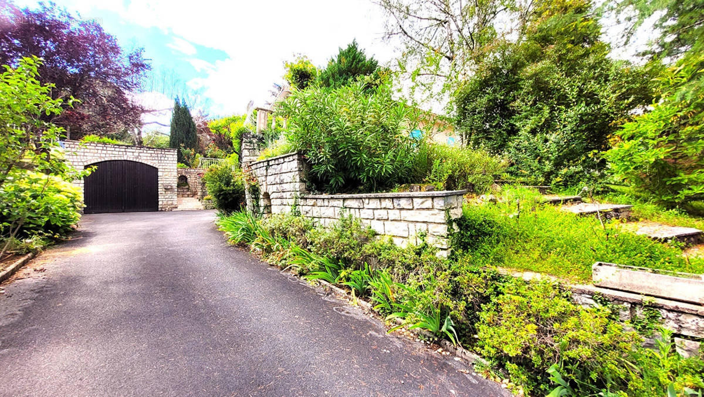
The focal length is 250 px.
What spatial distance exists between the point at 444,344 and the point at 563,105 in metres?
6.49

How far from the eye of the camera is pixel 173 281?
3.51 meters

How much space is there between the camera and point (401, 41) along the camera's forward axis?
1048 cm

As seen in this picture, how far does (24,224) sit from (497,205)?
874cm

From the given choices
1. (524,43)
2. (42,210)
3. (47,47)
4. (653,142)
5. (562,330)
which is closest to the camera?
(562,330)

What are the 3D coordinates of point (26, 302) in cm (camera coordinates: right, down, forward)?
(-363, 116, 277)

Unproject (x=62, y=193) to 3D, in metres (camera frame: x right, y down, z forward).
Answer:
(-6.87, -0.13, 5.89)

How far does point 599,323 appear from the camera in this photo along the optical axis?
1.55 m

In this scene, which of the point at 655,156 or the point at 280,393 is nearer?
the point at 280,393

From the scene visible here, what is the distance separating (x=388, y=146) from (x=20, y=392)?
4273 millimetres

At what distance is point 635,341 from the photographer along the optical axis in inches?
59.8

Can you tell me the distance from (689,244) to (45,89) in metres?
8.19

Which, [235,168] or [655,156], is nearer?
[655,156]

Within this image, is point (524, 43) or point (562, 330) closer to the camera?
point (562, 330)

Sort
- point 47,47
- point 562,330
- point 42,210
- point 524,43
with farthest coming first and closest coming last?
point 47,47 → point 524,43 → point 42,210 → point 562,330

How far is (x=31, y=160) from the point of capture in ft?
12.7

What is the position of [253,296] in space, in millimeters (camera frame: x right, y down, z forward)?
(-1241, 1237, 3137)

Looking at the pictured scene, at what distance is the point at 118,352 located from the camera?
2021mm

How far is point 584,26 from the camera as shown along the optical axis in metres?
5.84

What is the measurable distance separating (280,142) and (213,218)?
511 centimetres

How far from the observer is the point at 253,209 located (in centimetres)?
674

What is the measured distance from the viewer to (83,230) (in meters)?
6.89

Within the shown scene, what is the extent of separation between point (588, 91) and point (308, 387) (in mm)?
7596
